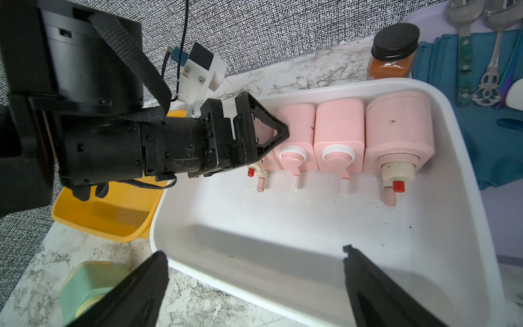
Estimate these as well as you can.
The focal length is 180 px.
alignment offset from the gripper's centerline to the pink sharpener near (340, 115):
right: 0.100 m, up: 0.034 m
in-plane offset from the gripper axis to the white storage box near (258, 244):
right: 0.004 m, down: 0.137 m
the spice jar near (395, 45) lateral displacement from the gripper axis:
right: 0.153 m
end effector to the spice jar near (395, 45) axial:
0.171 m
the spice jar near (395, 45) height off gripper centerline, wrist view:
up: 0.102 m
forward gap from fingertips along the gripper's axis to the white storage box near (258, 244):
0.126 m
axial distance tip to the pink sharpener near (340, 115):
0.155 m
